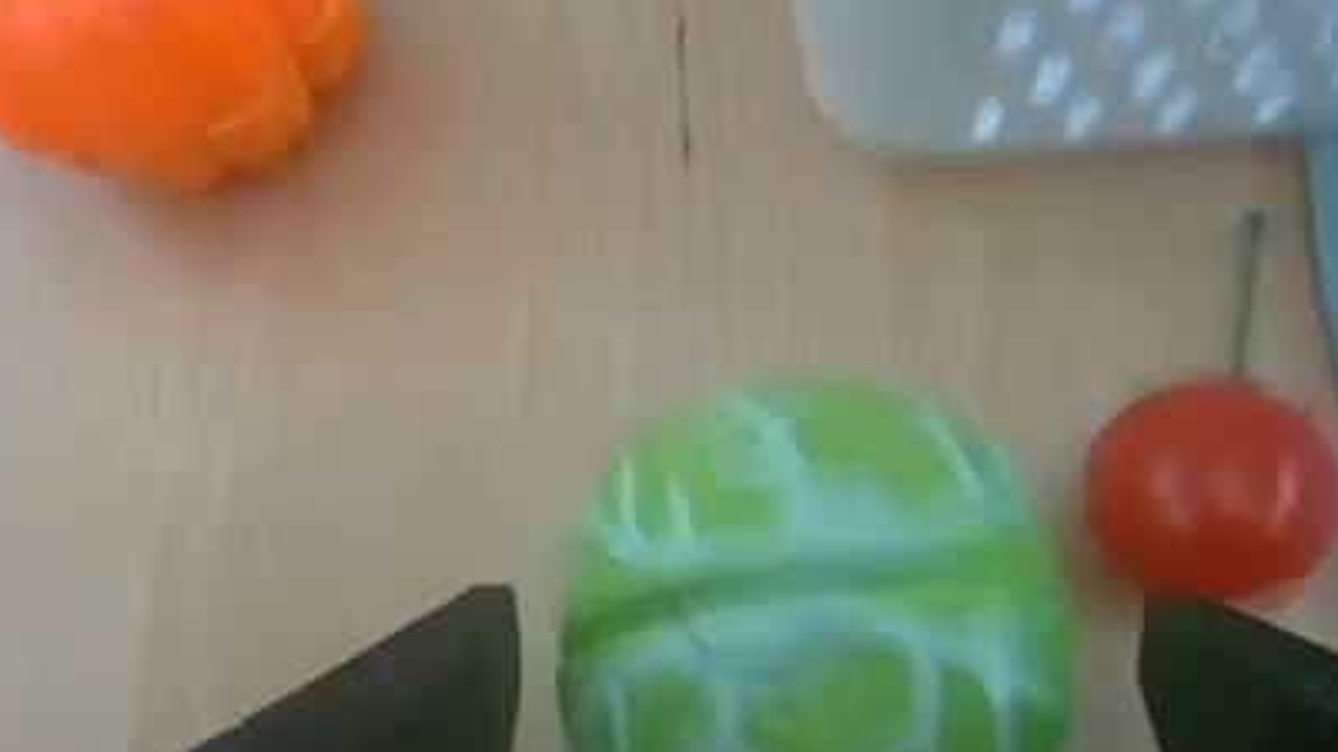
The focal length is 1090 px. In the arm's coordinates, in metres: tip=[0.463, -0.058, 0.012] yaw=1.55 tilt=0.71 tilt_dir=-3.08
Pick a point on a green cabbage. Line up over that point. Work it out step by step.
Green cabbage: at (814, 650)
Where the gripper would land: (819, 658)
Offset right in the image ≈ -0.001 m
Offset up in the image ≈ -0.003 m
Image right, in the arm's axes = (cos(yaw), sin(yaw)) = (cos(1.55), sin(1.55)) = (0.021, 1.000)
Image up, in the arm's axes = (-sin(yaw), cos(yaw)) = (-1.000, 0.021)
Move = offset right × image right + offset up × image up = -0.001 × (0.021, 1.000) + (-0.003) × (-1.000, 0.021) = (0.003, -0.001) m
New position = tip + move = (0.463, -0.058) + (0.003, -0.001) = (0.466, -0.059) m
Length of the move = √(0.003² + (-0.001)²) = 0.003 m
Lined up before moving (within 0.02 m)? 0.003 < 0.02, so yes
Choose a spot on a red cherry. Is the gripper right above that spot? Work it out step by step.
Red cherry: at (1212, 486)
Where the gripper would land: (819, 658)
Offset right in the image ≈ 0.041 m
Offset up in the image ≈ 0.018 m
Image right, in the arm's axes = (cos(yaw), sin(yaw)) = (cos(1.55), sin(1.55)) = (0.021, 1.000)
Image up, in the arm's axes = (-sin(yaw), cos(yaw)) = (-1.000, 0.021)
Move = offset right × image right + offset up × image up = 0.041 × (0.021, 1.000) + 0.018 × (-1.000, 0.021) = (-0.017, 0.041) m
New position = tip + move = (0.463, -0.058) + (-0.017, 0.041) = (0.446, -0.017) m
Length of the move = √((-0.017)² + 0.041²) = 0.044 m
Lined up (within 0.02 m)? 0.044 ≥ 0.02, so no
